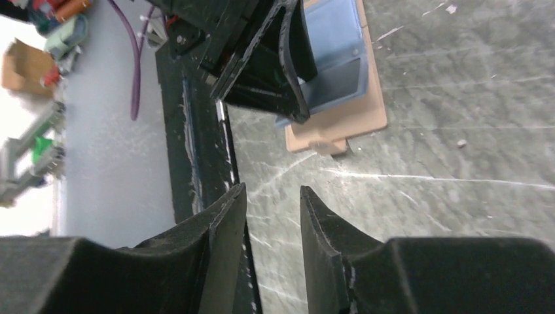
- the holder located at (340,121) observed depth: 27.2cm
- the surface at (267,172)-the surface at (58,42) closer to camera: the surface at (267,172)
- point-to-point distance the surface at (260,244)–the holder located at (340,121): 15.6cm
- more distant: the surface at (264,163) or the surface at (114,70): the surface at (114,70)
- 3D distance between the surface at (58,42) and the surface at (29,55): 206.1cm
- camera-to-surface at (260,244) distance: 30.8cm
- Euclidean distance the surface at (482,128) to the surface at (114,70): 61.8cm
